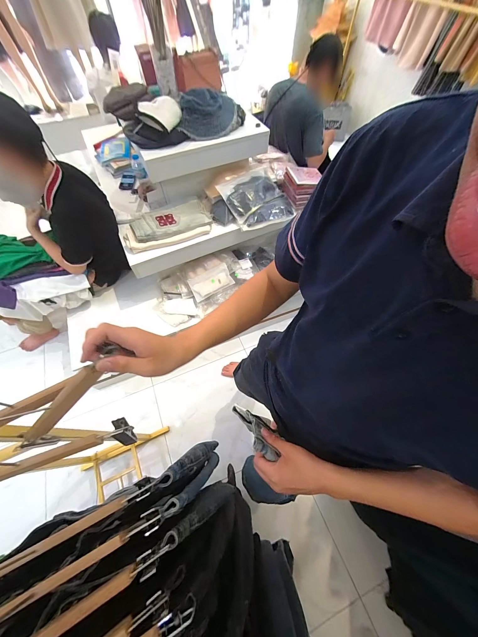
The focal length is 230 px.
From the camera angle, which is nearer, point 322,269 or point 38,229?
point 322,269

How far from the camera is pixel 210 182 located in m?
1.294

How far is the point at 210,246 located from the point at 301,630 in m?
1.368

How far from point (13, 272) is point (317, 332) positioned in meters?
1.440

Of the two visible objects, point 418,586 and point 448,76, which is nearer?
point 418,586

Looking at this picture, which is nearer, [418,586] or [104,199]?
[418,586]

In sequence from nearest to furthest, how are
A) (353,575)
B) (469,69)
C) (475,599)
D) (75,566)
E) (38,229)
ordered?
(75,566)
(475,599)
(353,575)
(38,229)
(469,69)

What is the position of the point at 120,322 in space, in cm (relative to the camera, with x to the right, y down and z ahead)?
(-64.3, 2.1, 126.7)

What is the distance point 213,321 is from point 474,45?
8.275 ft

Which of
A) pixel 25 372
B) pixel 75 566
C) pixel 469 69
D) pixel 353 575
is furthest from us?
pixel 469 69

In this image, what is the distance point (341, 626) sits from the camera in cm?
88.8

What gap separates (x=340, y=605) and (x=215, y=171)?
2.010 meters

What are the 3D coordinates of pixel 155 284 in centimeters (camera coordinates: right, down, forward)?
(-50.5, -20.7, 141.6)

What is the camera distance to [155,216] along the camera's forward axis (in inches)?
47.33

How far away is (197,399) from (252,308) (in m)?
1.067

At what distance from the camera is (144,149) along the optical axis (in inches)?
39.98

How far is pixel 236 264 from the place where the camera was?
1.328 meters

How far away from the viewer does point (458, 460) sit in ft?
0.702

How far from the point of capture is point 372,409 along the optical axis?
0.270 meters

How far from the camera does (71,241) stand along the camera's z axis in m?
1.075

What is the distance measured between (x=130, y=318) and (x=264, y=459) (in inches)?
43.78

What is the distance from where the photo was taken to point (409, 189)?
0.646 feet

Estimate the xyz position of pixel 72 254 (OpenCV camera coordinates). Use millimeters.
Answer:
(-783, -302, 1097)
